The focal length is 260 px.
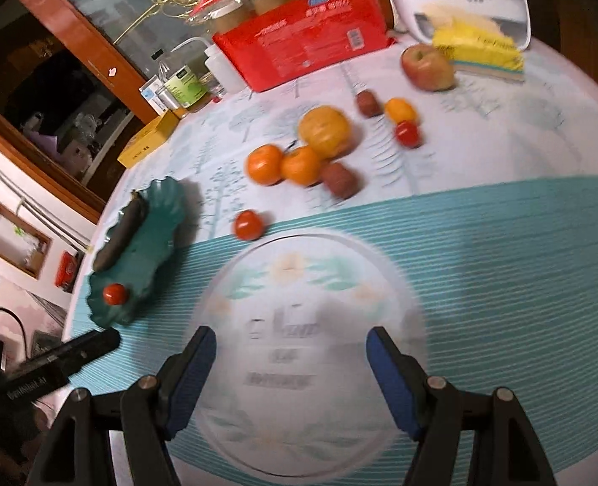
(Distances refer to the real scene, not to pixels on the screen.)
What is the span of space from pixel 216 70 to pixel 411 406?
0.608 meters

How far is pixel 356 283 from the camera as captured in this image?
0.587 feet

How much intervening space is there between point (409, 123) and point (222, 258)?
22.2cm

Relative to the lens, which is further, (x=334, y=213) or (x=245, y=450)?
(x=334, y=213)

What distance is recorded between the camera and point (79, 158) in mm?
1016

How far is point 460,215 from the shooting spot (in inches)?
6.65

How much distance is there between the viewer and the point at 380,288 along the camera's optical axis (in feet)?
0.556

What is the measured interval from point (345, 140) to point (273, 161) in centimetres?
7.3

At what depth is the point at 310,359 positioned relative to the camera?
0.538 feet

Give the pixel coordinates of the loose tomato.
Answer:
(249,224)

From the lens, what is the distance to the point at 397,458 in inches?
4.21

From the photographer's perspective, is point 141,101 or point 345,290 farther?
point 141,101

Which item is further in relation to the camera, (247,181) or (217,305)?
(247,181)

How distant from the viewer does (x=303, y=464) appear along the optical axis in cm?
12.5

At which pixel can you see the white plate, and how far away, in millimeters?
[391,283], 168 millimeters

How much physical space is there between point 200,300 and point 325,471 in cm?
18.6

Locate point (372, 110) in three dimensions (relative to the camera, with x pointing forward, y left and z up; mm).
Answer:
(250, -81, 147)

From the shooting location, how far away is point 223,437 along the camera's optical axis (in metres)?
0.154

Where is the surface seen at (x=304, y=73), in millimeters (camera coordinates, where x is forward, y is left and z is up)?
(394, -12, 308)
